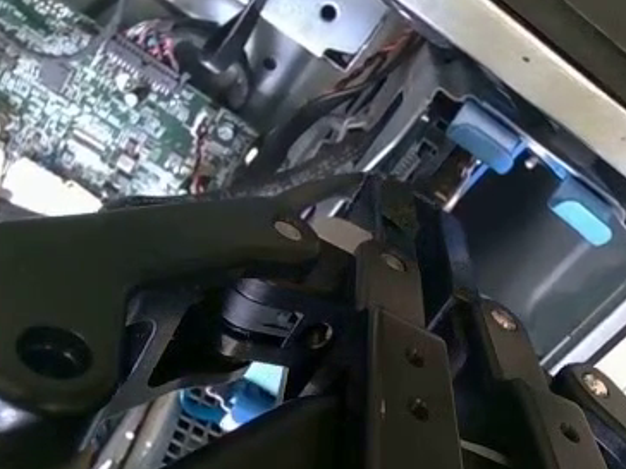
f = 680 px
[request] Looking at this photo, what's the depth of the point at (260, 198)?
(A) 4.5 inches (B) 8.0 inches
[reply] A
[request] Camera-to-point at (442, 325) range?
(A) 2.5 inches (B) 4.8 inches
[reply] B
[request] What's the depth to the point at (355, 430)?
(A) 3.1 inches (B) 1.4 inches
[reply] A
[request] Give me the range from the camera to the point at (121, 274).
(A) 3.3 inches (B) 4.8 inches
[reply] A
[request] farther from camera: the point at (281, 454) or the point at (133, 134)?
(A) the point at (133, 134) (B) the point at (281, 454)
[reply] A
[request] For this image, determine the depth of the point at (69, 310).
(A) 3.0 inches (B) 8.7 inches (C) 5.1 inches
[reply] A
